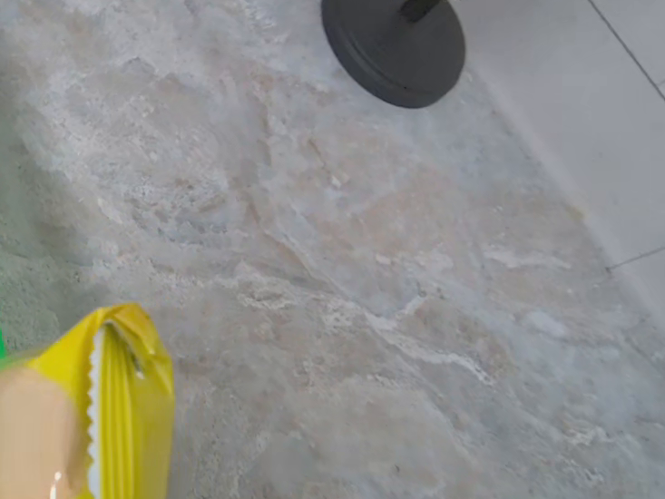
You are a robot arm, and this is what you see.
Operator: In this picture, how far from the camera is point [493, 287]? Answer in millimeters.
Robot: 452
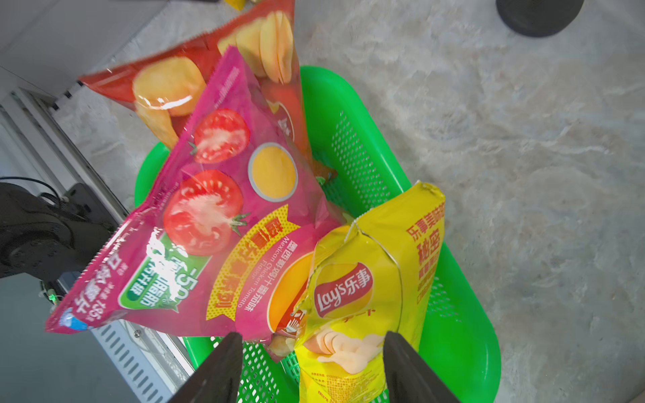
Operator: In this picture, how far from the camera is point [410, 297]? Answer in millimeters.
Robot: 164
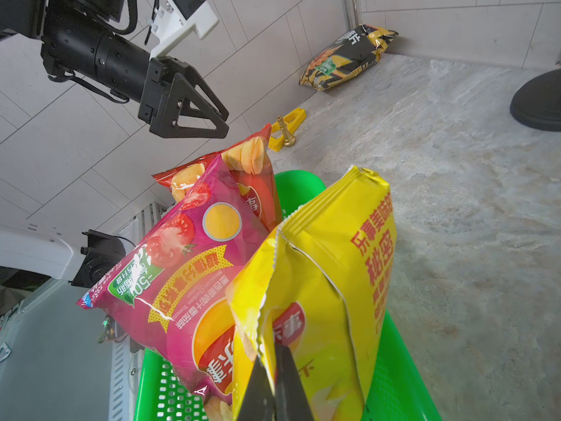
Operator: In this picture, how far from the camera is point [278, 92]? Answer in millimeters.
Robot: 715
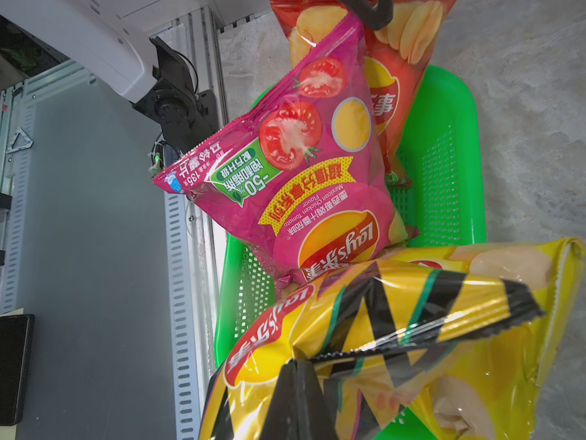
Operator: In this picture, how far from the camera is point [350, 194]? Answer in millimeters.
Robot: 224
